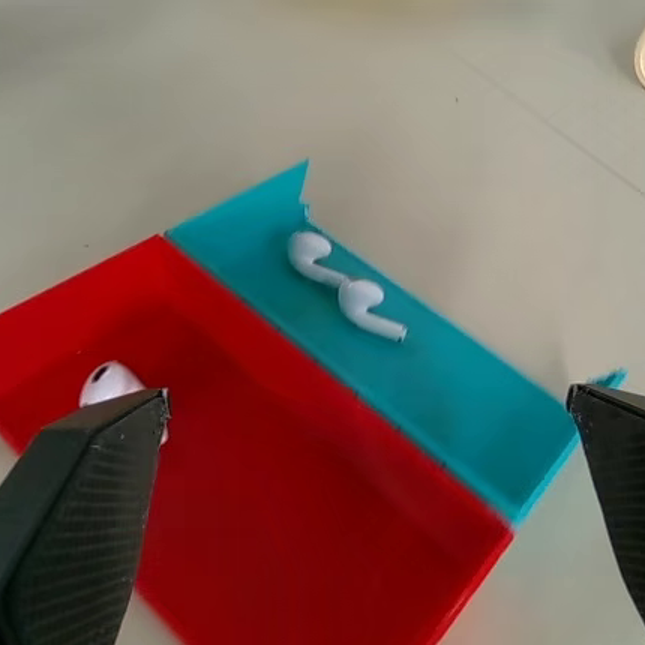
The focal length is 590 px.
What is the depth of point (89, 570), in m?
0.070
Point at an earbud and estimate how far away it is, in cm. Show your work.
Pixel: (360, 296)
Edge pixels: (350, 281), (385, 338)
Size in pixels = √((385 - 350)² + (338 - 281)²) = 67 px
Real size ≈ 2.7 cm
Distance = focal length × real size / size in pixels = 590 × 2.7 / 67 = 23.8 cm
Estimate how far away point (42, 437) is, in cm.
7.4
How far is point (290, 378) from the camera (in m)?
0.199
